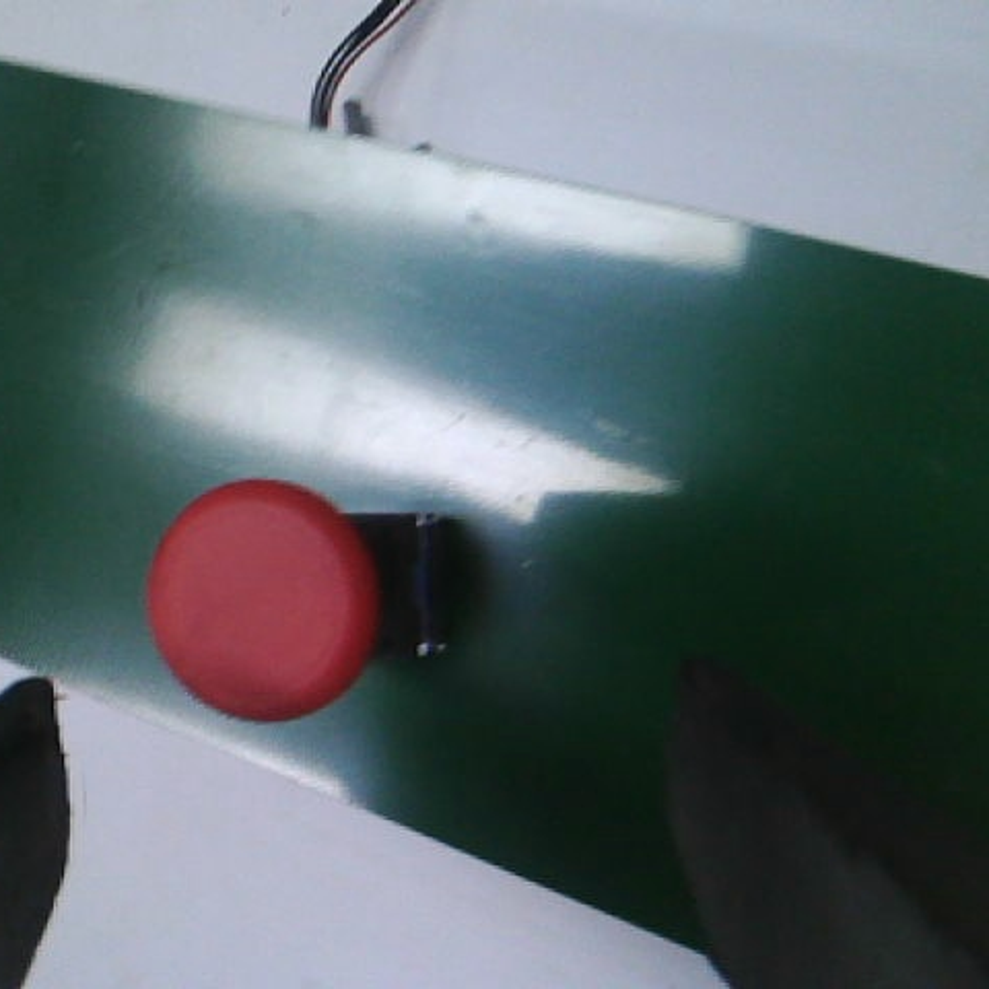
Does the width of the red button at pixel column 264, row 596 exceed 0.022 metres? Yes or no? Yes
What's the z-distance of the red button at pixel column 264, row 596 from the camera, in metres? 0.139 metres
